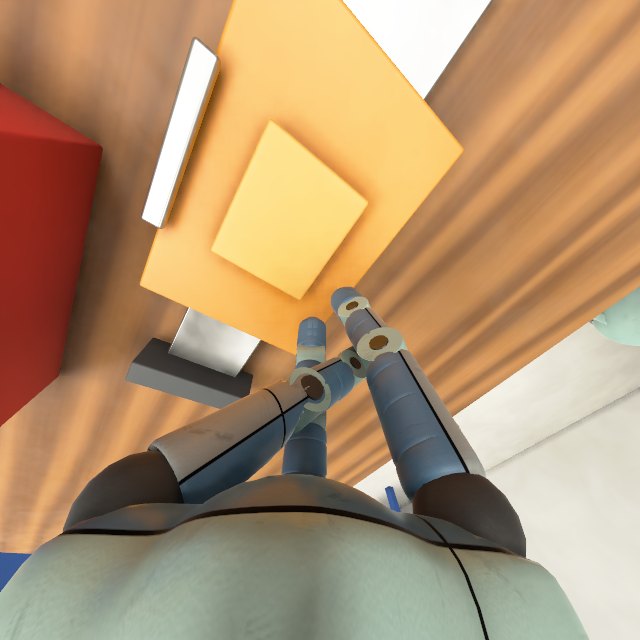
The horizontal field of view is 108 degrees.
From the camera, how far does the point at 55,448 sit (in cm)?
28.3

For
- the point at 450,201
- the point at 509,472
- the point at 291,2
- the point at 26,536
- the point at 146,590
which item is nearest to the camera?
the point at 146,590

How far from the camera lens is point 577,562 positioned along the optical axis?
5.369ft

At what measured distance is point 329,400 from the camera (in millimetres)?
82

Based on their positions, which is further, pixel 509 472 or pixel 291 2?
pixel 509 472

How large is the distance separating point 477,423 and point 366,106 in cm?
227.6

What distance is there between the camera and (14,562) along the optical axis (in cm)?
144.9

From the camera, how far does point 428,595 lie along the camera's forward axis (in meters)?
0.024

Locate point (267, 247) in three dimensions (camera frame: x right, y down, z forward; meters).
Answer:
(-0.030, -0.041, 0.130)

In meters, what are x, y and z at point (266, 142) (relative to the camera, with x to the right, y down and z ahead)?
(-0.024, -0.081, 0.105)

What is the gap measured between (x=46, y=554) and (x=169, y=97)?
19.2cm

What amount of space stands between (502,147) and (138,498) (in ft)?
0.811

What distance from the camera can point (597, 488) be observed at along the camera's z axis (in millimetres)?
1705

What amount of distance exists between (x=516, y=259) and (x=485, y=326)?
0.236 feet

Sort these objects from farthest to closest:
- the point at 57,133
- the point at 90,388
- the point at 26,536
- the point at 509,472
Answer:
the point at 509,472, the point at 26,536, the point at 90,388, the point at 57,133

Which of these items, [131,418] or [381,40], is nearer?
[381,40]

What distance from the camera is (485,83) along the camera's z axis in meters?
0.140

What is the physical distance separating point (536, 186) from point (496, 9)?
0.108 metres

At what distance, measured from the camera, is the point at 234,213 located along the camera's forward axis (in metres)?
0.119

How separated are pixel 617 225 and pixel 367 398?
0.280 m

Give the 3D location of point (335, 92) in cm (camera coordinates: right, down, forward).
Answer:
(0.7, -10.5, 10.7)

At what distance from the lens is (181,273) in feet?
0.475

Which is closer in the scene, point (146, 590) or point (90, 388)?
point (146, 590)
